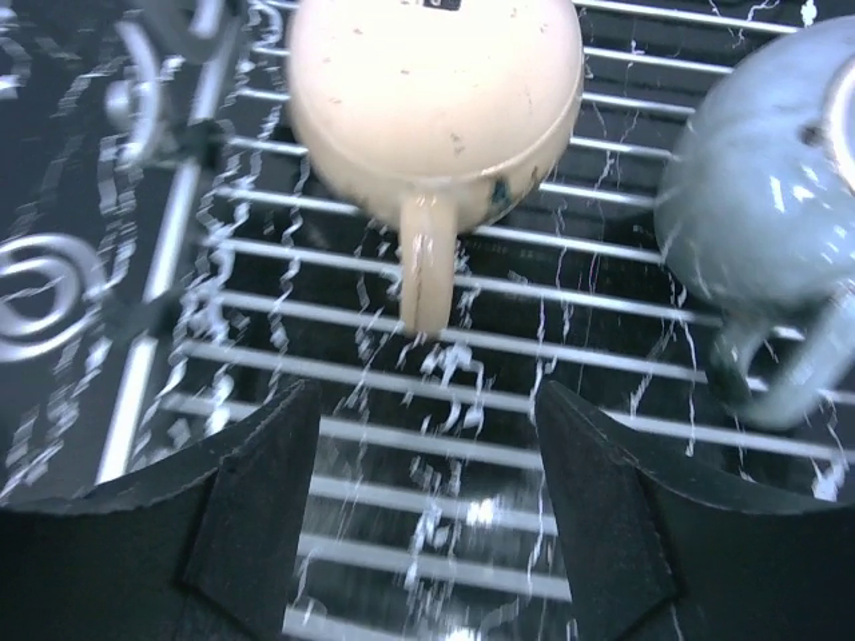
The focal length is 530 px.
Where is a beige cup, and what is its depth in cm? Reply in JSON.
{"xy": [434, 107], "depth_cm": 14.8}
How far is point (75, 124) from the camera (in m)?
0.284
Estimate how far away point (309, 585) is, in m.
0.248
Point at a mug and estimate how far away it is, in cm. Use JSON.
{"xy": [755, 200], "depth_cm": 15.5}
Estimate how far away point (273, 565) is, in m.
0.107
